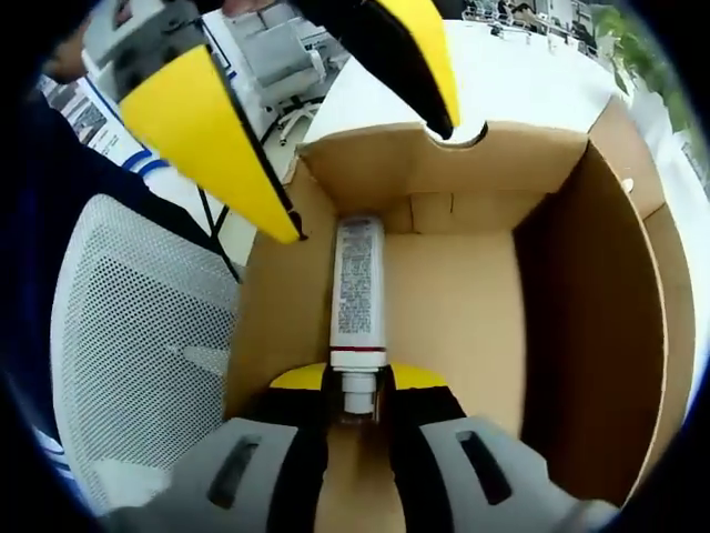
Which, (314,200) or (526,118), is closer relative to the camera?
(314,200)

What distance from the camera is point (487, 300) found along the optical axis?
0.417 feet

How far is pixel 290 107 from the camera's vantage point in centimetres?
166.0

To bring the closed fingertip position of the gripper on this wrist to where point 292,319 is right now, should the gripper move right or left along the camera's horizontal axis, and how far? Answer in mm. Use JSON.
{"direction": "left", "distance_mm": 40}

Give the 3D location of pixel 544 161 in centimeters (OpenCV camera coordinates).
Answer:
(9.2, -4.9, 7.9)

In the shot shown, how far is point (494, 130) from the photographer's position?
74 mm

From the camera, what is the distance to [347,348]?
0.378ft

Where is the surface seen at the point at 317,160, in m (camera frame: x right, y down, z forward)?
(-0.019, -0.050, 0.106)

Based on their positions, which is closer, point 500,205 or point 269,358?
point 269,358

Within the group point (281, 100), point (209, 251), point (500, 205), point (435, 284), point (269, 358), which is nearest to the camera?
point (269, 358)

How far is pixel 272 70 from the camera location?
1324mm

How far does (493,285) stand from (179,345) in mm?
247

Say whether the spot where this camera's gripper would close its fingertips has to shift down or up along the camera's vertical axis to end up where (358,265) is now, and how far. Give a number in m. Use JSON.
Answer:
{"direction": "up", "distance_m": 0.053}

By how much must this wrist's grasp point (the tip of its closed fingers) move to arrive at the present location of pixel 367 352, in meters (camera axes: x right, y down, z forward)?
(-0.005, -0.009, -0.014)

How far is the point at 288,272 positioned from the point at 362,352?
0.055 metres

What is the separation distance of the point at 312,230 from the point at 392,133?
0.199 ft

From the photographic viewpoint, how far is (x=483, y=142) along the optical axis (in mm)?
81

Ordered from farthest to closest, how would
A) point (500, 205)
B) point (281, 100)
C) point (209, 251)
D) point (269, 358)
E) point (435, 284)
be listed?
point (281, 100) > point (209, 251) > point (435, 284) > point (500, 205) > point (269, 358)

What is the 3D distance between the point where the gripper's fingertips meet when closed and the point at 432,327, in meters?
0.038

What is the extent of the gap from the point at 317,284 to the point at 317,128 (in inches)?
9.36

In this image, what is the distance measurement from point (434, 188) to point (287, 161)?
5.437 ft

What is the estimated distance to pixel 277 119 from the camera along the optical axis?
1.832m

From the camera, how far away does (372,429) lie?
0.109 metres

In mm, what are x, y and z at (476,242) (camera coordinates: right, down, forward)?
(82, -13, 145)

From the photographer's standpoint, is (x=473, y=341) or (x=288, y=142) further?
(x=288, y=142)

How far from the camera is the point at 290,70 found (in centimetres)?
138.0

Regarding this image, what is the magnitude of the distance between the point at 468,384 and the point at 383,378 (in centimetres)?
5.1
